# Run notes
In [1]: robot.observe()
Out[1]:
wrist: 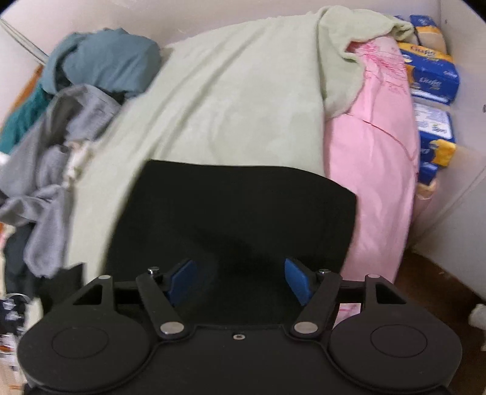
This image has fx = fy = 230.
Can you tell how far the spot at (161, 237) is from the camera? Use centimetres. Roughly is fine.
26
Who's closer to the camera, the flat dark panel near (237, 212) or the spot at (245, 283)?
spot at (245, 283)
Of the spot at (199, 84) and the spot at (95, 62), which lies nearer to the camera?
spot at (199, 84)
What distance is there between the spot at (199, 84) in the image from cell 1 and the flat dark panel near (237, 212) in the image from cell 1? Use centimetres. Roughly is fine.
29
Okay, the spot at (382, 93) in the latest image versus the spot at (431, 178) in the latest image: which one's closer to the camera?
spot at (382, 93) in the latest image
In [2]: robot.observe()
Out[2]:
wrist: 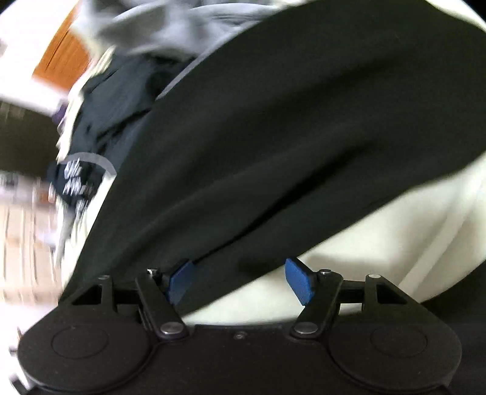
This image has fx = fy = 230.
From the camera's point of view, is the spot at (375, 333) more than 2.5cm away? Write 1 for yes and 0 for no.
1
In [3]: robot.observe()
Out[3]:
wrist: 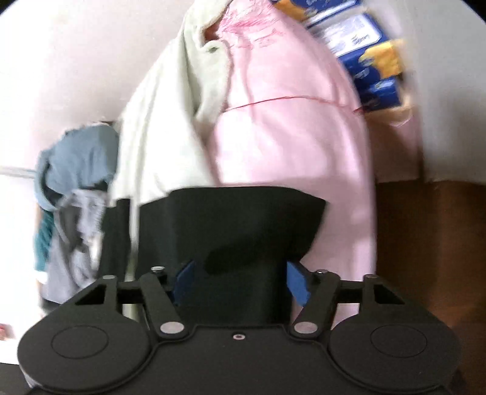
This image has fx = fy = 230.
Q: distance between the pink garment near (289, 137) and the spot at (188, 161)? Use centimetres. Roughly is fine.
11
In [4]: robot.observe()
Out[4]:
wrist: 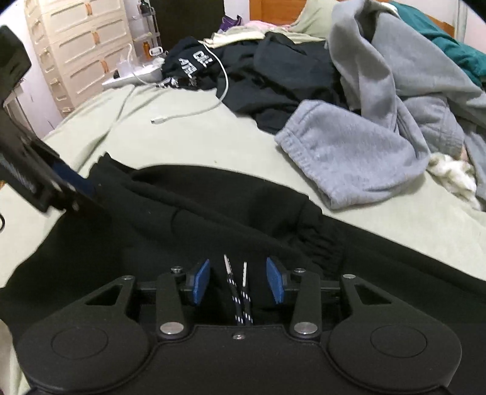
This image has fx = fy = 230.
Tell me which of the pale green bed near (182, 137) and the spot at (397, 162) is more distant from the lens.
pale green bed near (182, 137)
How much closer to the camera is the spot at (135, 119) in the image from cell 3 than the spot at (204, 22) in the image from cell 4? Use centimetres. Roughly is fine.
92
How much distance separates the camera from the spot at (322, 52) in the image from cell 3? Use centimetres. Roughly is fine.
20
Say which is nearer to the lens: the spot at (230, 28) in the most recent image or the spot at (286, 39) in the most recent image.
spot at (286, 39) in the most recent image
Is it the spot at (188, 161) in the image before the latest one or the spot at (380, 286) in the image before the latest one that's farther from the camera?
spot at (188, 161) in the image before the latest one
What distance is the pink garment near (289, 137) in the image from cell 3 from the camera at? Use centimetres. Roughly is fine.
19
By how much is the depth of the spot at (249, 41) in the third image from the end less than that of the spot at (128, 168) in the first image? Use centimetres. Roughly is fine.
21
